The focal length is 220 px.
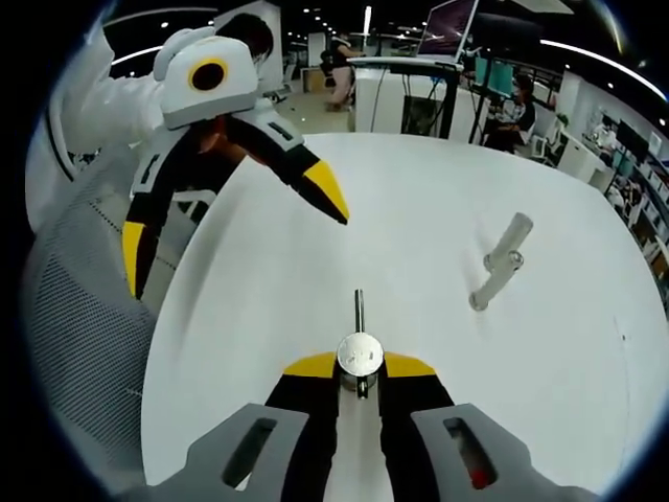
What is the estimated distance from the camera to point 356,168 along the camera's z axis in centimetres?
30.4

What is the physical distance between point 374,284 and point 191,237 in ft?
0.736

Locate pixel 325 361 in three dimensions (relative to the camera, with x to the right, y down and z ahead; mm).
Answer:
(-10, 48, 93)

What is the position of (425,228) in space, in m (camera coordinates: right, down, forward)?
(0.082, -0.029, 0.224)

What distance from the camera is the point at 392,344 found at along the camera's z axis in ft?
0.488

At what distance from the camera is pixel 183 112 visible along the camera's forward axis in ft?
0.326

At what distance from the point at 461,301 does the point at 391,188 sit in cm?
16.6

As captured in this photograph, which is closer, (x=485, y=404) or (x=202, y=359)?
(x=485, y=404)

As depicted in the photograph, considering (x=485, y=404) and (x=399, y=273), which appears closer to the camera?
(x=485, y=404)

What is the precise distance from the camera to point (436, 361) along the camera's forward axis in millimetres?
138

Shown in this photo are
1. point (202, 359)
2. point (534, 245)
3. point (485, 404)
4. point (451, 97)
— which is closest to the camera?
point (485, 404)

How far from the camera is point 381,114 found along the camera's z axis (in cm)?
163.0

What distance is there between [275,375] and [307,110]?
393.8 cm

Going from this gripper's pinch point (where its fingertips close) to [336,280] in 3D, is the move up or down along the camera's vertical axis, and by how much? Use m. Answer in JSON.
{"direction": "up", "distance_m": 0.041}

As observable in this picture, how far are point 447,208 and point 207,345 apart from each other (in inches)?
11.33

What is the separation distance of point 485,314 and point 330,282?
5.38 inches

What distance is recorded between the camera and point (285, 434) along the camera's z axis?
0.044 meters

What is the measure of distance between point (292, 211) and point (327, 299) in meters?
0.119

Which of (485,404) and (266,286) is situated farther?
(266,286)

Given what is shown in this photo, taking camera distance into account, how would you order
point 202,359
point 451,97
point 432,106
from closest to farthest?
point 202,359 → point 451,97 → point 432,106

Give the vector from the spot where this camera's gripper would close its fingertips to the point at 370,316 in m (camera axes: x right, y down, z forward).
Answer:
(0.013, -0.016, 0.038)

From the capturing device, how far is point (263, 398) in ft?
0.398

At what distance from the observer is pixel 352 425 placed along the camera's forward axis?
0.368ft

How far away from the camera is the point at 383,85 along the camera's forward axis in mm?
1418

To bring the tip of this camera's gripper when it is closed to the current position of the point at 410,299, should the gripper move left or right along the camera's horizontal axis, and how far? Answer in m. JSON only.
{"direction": "right", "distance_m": 0.046}

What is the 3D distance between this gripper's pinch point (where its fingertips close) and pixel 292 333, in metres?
0.054

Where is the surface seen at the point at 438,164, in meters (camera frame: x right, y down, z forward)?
(0.148, -0.150, 0.322)
